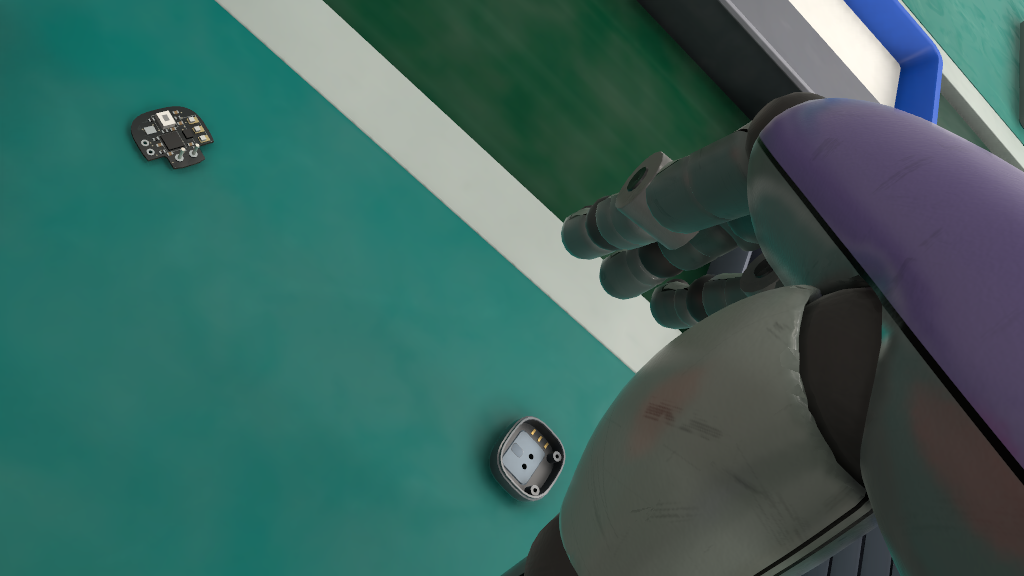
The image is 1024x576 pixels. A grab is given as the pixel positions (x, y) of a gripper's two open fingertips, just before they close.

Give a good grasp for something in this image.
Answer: [[478, 415], [564, 503]]

